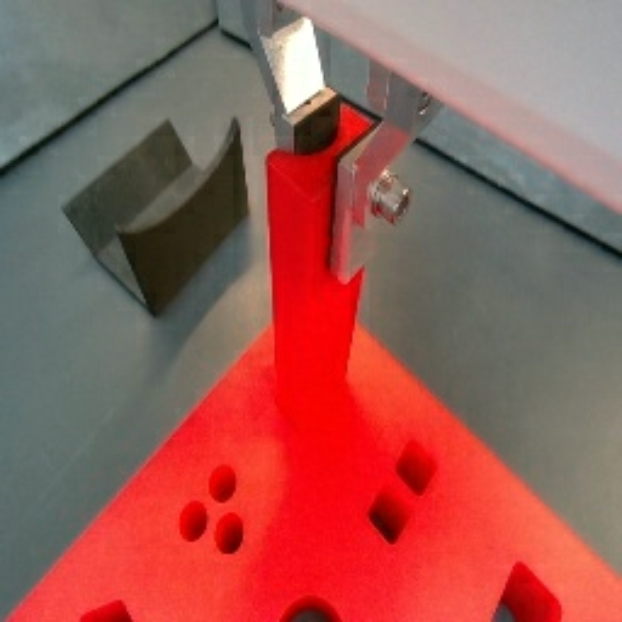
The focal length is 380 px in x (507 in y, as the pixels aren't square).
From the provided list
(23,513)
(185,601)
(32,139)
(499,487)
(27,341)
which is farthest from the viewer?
(32,139)

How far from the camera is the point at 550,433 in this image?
0.270 m

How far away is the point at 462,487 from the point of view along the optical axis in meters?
0.205

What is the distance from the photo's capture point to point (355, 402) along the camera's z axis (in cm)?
22.6

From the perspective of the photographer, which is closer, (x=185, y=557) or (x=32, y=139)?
(x=185, y=557)

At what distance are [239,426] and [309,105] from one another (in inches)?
5.70

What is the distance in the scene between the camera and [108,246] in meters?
0.336

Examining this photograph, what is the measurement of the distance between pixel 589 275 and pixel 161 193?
0.396 metres

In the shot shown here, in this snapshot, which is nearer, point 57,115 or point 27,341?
point 27,341

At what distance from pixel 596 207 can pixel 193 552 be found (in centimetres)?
39.2

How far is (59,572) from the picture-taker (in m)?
0.185

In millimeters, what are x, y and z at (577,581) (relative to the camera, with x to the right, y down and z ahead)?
(134, 99, 185)

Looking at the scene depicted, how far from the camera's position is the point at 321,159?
125 millimetres

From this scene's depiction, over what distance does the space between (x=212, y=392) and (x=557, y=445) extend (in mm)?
240

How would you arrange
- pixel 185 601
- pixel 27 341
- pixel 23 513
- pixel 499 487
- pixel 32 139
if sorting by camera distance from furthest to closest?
pixel 32 139, pixel 27 341, pixel 23 513, pixel 499 487, pixel 185 601

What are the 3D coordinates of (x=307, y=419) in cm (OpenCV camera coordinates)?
(0.2, 4.4, 21.2)

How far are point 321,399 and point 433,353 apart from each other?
0.128m

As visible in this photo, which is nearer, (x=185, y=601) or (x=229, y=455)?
(x=185, y=601)

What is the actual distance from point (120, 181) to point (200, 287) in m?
0.107

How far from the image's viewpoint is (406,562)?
188 mm

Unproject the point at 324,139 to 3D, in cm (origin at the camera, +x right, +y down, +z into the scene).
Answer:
(0.7, -4.4, 12.7)

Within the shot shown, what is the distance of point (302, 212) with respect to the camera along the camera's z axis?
0.122 meters

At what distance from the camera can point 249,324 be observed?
1.016ft
